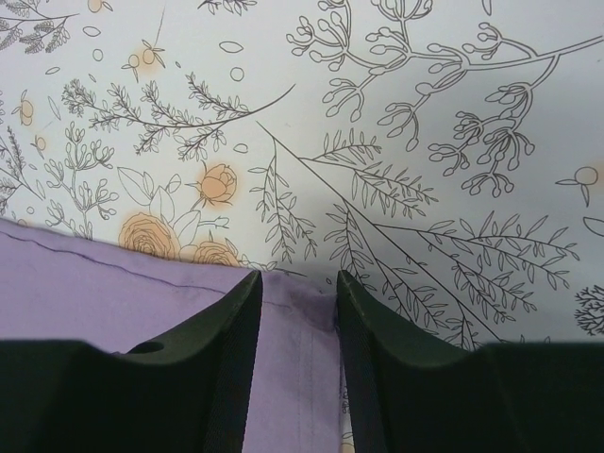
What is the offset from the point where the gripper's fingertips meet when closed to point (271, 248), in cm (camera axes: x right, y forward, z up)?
(-1.2, 1.3, 1.1)

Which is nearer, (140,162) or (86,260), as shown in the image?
(140,162)

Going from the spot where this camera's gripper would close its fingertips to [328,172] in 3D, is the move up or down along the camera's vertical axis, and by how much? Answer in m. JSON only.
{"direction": "up", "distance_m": 0.042}

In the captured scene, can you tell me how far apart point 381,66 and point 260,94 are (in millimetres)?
49

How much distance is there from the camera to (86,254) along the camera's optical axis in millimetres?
204

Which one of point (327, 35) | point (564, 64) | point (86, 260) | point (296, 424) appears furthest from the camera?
point (86, 260)

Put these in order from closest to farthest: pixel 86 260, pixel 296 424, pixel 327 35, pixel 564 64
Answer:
pixel 564 64
pixel 327 35
pixel 296 424
pixel 86 260

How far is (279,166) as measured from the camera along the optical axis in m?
0.15

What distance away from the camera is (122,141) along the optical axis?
0.18 metres

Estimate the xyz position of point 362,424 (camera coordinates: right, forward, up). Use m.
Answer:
(0.014, 0.088, -0.046)

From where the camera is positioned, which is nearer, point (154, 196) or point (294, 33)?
point (294, 33)

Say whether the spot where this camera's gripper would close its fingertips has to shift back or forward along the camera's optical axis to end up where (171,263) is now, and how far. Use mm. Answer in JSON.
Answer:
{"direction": "forward", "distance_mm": 30}

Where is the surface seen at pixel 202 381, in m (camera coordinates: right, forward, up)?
(-0.017, 0.063, -0.026)

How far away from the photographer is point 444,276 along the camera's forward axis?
0.452 feet

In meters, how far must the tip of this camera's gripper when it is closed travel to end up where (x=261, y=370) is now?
0.06

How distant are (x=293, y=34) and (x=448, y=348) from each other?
12.5 centimetres

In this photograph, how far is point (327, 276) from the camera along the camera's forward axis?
0.15 m

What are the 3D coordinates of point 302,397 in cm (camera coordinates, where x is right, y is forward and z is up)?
(0.0, 17.0, -7.7)

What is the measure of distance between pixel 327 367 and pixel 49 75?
20.3 centimetres

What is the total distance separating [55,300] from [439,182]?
0.23m

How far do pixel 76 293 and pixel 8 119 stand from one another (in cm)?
10.7

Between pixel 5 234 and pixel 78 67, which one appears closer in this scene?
pixel 78 67

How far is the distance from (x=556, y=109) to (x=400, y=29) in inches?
2.26

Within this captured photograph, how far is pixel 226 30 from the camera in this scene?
0.15 meters

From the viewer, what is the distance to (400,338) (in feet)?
0.27

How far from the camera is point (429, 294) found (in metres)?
0.14

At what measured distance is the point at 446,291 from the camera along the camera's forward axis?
0.454 feet
